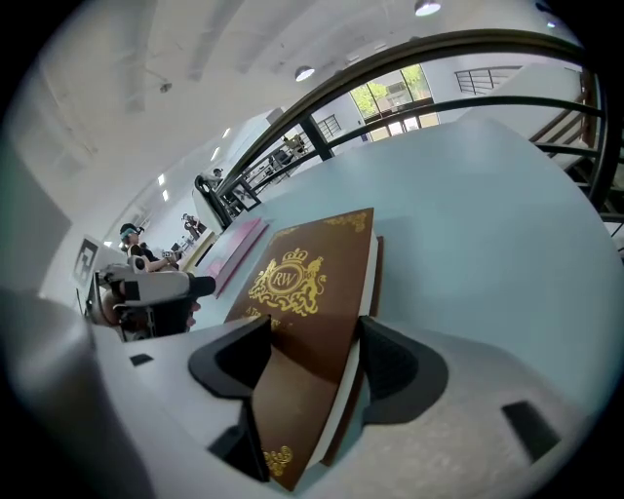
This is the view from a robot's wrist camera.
How far does the camera sit from the point at column 331, row 257? Give it in mm.
129mm.

Work out whether the point at column 324, row 285 or the point at column 234, row 183 is the more distant one.
The point at column 234, row 183.

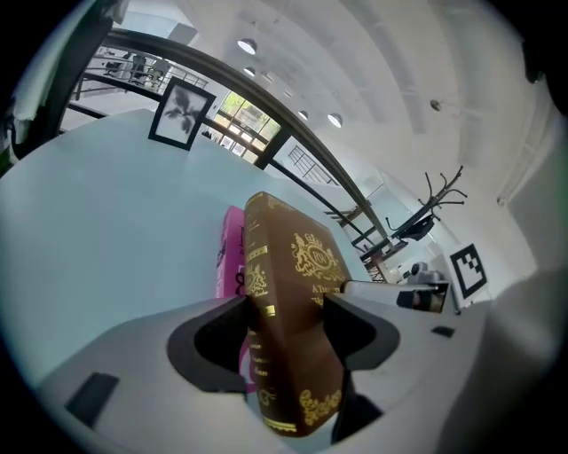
How far does the camera sit from the point at column 169, row 168? Give it in mm.
197mm.

Work out whether the point at column 203, row 253 or the point at column 294, row 340 is the more distant one.
The point at column 203, row 253.

